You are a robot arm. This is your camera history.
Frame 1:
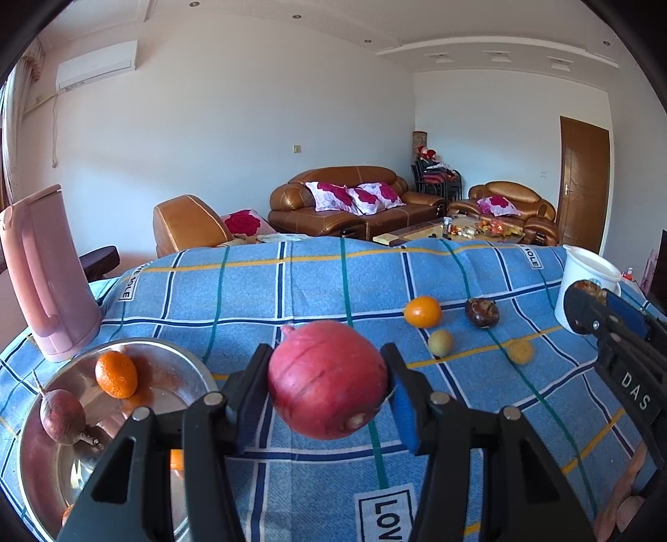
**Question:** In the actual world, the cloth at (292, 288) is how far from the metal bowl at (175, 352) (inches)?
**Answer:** 6.0 in

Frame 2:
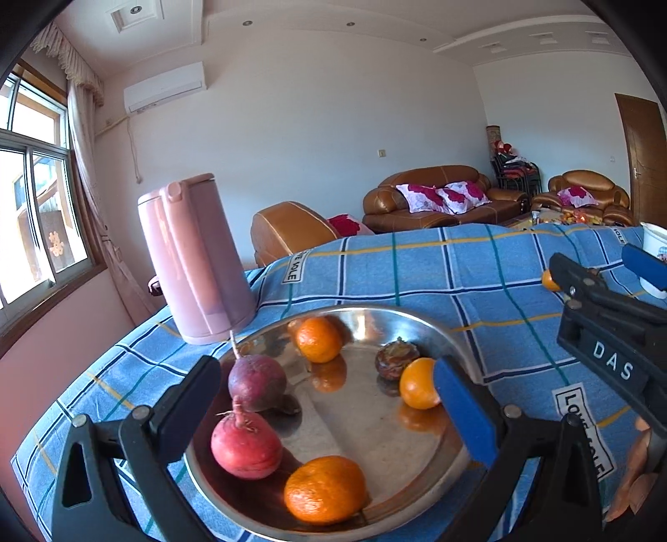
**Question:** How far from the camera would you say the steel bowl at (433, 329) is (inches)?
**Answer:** 8.1 in

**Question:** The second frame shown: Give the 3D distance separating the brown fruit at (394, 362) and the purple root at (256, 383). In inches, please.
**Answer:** 4.5 in

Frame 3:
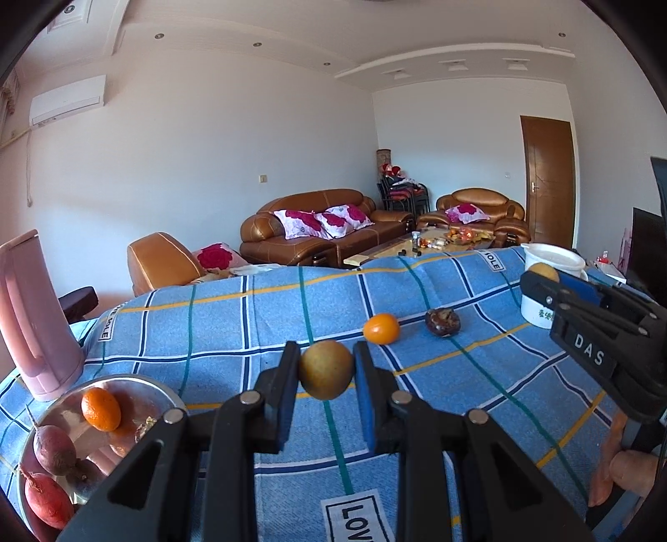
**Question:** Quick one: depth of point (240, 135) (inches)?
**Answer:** 90.6 in

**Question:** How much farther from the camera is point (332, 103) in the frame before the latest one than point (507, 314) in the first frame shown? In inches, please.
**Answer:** 76.1 in

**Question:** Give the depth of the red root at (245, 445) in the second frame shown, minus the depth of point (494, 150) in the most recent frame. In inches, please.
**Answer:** -107.6 in

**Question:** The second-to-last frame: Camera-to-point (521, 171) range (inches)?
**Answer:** 100.3 in

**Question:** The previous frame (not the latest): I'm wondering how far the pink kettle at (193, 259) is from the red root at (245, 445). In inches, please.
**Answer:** 7.5 in

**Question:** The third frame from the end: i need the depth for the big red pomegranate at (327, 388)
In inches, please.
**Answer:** 3.2 in

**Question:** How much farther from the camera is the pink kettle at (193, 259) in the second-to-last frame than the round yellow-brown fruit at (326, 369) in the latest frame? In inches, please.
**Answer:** 5.4 in

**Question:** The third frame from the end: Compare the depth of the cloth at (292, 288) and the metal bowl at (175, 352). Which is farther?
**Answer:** the cloth

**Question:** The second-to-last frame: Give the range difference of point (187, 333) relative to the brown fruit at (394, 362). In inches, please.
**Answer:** 5.2 in

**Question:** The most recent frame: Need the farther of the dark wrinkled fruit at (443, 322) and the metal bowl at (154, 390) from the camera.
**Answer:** the dark wrinkled fruit

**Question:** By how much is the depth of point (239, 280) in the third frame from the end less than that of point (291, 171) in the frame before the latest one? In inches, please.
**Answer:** 77.7 in

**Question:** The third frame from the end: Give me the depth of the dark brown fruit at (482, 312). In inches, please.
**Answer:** 9.7 in

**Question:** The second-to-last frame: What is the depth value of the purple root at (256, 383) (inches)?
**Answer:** 7.2 in

